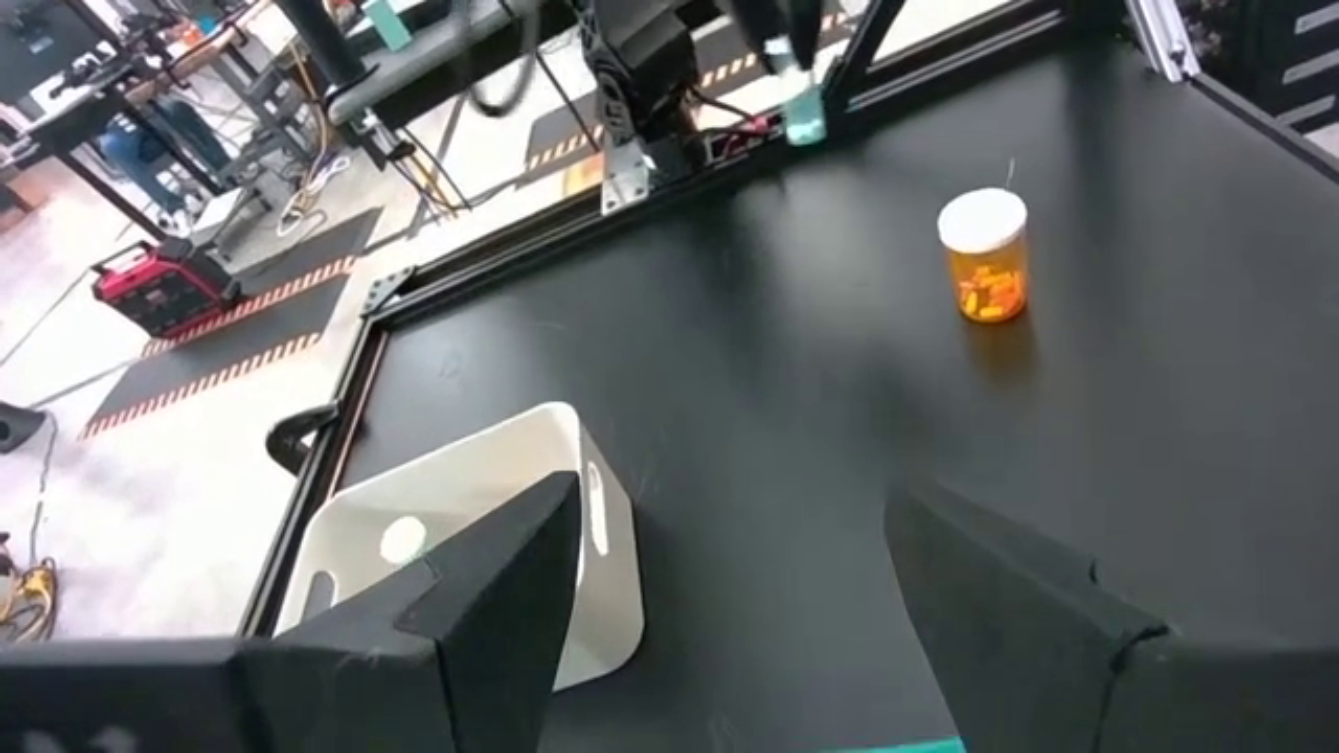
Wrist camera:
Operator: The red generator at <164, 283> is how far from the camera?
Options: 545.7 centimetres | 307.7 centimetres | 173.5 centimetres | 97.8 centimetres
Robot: 307.7 centimetres
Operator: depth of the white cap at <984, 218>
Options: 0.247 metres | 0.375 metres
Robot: 0.375 metres
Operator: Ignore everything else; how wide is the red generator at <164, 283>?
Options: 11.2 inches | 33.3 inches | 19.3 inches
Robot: 19.3 inches
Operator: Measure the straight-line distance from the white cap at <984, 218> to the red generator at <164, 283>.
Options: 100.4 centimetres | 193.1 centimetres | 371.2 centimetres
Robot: 371.2 centimetres
